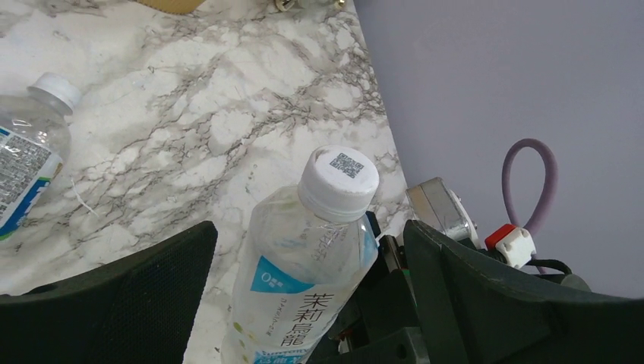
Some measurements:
The white cap at (341, 180) is approximately 0.03 m in width.
Judging by eye, the white cap at (341, 180) is 0.12 m from the camera.
The camera depth at the bottle at (309, 255) is 0.14 m.
